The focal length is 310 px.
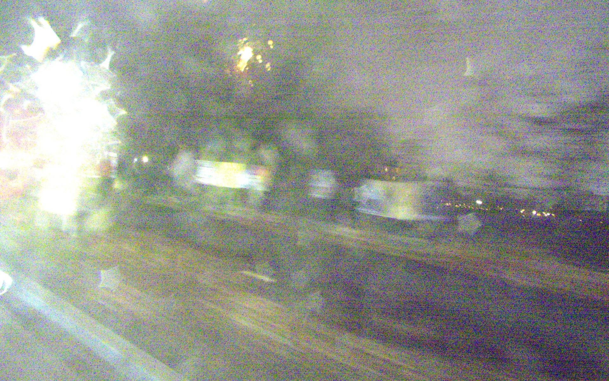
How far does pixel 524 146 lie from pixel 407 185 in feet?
13.5

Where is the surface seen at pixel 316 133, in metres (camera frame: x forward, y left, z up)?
(3.16, -0.10, 0.64)

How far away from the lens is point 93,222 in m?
7.60

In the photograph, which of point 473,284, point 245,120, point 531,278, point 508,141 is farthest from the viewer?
point 245,120

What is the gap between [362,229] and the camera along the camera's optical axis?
8.32 m

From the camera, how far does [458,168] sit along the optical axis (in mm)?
7748

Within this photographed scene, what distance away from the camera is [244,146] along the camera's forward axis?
10.6 meters

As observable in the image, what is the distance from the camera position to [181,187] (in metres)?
12.4

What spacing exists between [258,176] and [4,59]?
24.6 feet

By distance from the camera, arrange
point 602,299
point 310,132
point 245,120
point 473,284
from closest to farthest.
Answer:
point 310,132, point 602,299, point 473,284, point 245,120

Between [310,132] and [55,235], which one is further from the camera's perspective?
[55,235]

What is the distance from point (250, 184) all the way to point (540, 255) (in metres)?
7.93

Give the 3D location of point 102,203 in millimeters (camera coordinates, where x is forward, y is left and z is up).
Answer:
(11472, 7443, -136)

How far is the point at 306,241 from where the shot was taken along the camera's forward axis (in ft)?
10.5

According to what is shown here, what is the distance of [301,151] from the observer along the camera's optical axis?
126 inches

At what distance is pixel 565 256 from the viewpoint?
681cm

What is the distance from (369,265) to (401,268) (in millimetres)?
1603

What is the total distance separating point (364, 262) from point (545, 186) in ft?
13.4

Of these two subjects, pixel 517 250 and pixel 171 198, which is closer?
pixel 517 250

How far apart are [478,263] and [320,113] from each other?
549cm

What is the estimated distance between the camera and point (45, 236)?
5.72m

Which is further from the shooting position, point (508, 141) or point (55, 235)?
point (508, 141)

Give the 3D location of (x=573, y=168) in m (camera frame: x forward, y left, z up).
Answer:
(7.57, -6.47, 0.71)
